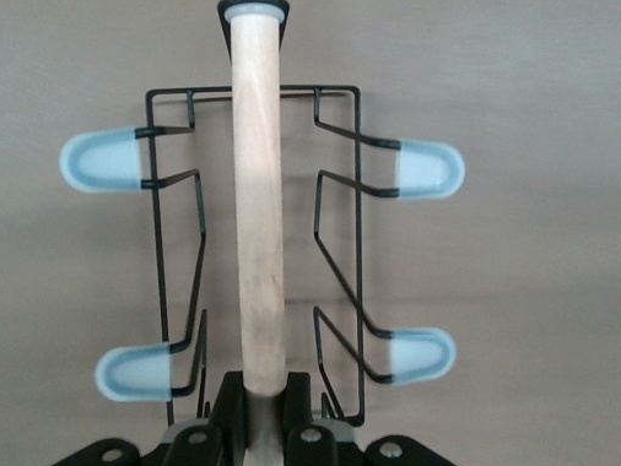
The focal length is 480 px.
| less depth (pixel x=293, y=357 vs the holder seen at x=257, y=166) | The holder seen at x=257, y=166 |
| pixel x=64, y=198 camera range | 32.1 cm |
| viewer distance to pixel x=427, y=137 | 31.5 cm |
| camera range to pixel x=506, y=363 | 34.5 cm |
